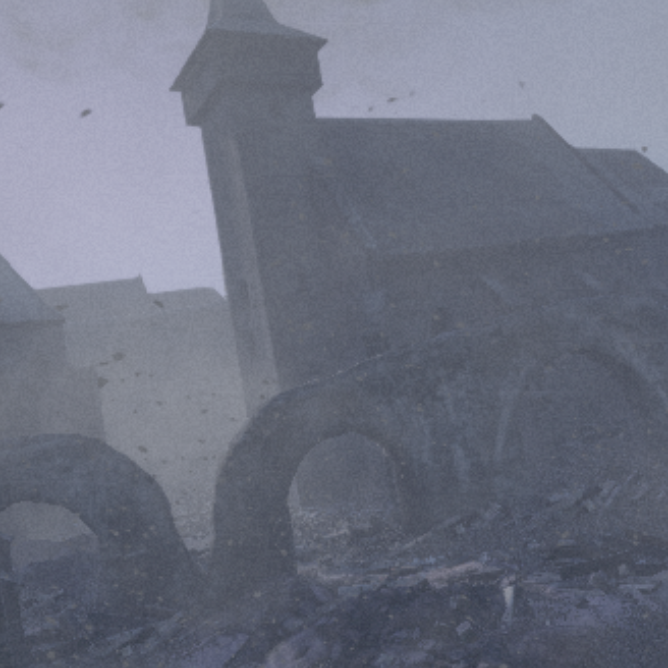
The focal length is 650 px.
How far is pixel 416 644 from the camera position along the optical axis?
9937 millimetres

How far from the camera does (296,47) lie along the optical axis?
21.9 metres

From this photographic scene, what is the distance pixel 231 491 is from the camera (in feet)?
44.3

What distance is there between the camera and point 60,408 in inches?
960

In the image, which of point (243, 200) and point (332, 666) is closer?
point (332, 666)

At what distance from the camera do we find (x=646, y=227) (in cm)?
2505

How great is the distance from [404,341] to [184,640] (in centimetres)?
1039

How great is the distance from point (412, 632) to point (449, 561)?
4.23 meters

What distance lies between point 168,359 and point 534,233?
2655cm

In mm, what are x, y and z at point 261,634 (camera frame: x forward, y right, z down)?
(11540, -1176, 4944)

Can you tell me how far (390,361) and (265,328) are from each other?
21.9 ft

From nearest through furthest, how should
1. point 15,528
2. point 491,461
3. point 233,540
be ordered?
point 233,540 → point 491,461 → point 15,528

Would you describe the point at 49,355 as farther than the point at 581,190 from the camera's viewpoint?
No

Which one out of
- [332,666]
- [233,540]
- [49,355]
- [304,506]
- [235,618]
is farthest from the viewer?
[49,355]

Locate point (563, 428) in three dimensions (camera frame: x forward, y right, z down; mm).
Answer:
(22390, 7863, 3122)

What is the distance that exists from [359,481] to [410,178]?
10594 mm

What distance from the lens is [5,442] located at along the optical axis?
44.3ft

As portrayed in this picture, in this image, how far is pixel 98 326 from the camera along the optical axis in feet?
142

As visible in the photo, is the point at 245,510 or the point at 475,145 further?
the point at 475,145

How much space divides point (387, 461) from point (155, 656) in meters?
8.08

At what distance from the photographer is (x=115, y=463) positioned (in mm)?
13750

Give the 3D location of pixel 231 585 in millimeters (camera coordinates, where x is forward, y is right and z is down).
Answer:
(13398, -1972, 4822)

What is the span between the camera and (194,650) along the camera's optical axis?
453 inches
